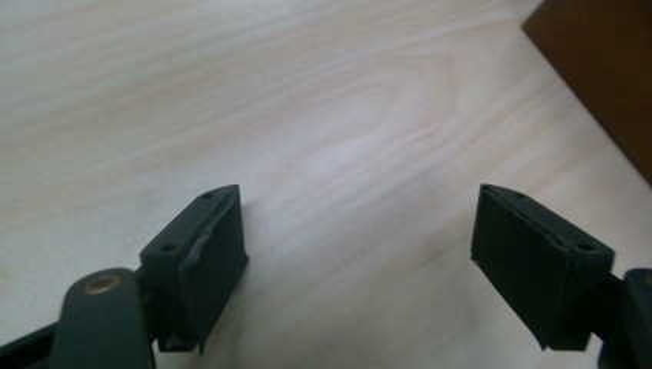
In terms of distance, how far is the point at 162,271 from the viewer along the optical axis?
0.062m

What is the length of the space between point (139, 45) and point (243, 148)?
2.22 inches

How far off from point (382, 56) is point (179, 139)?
0.281ft

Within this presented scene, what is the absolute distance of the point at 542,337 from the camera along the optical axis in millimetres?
68

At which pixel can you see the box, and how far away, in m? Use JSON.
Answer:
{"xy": [606, 69], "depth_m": 0.130}

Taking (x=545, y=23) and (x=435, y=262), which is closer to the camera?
(x=435, y=262)

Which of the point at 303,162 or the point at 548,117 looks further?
the point at 548,117

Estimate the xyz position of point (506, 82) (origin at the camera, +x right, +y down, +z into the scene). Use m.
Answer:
(0.078, -0.044, 0.143)

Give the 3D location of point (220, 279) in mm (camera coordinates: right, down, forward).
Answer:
(-24, 22, 77)

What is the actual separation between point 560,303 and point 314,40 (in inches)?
4.67

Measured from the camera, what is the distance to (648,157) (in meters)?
0.133

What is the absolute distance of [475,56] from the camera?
0.475ft

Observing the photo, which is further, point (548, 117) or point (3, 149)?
point (548, 117)

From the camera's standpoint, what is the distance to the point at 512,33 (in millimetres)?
152

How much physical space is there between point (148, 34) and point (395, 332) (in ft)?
0.452

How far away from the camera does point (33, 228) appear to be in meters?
0.099

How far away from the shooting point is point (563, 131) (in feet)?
0.457

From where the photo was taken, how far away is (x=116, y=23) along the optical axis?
0.124 m
